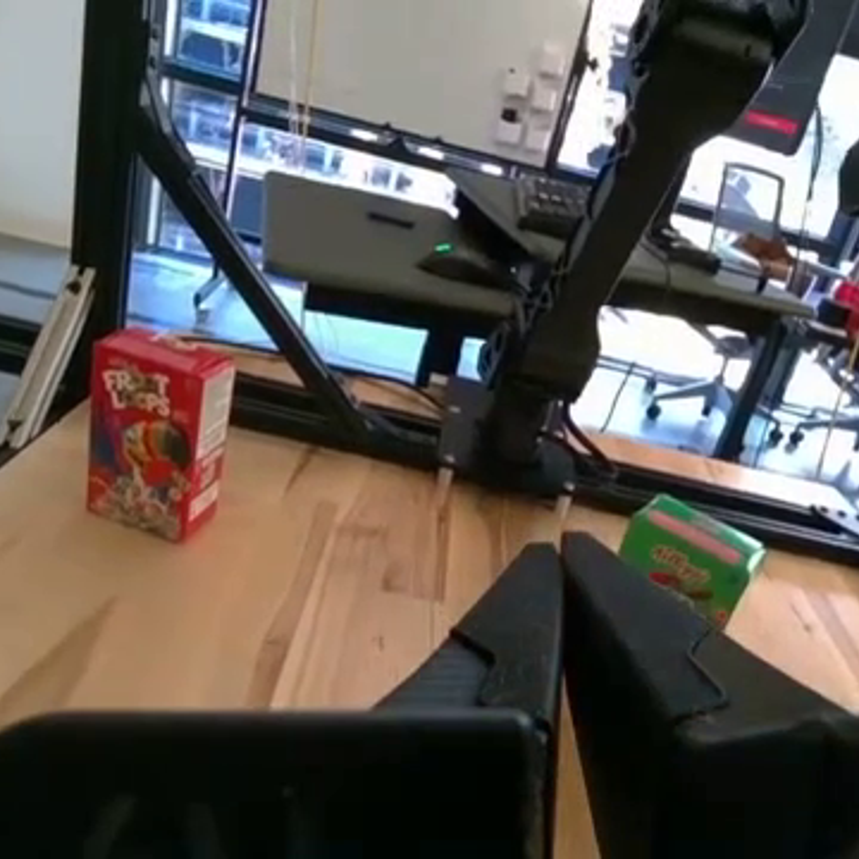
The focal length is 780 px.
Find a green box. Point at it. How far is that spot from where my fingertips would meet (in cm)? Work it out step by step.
Where the fingertips would meet: at (566, 562), depth ≈ 10.9 cm
Green box: at (690, 554), depth ≈ 43.3 cm
Ahead = object depth − fingertip depth = 43.3 − 10.9 = 32.4 cm
Right of the fingertips ≈ 10.1 cm
Down from the fingertips ≈ 5.1 cm
Distance = √(ahead² + right² + down²) = √(32.4² + 10.1² + 5.1²) = 34.3 cm
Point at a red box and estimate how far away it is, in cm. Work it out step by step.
Position in the image: (163, 430)
Edge pixels: (145, 530), (167, 338)
Span in the image = √((167 − 145)² + (530 − 338)²) = 193 px
Real span ≈ 12.7 cm
Depth = focal length × real span / span in the image = 780 × 12.7 / 193 = 51.3 cm
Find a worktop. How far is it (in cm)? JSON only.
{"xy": [192, 595], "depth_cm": 46.5}
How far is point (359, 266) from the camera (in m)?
0.98
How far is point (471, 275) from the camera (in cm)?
105.7
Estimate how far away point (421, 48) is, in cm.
285.3
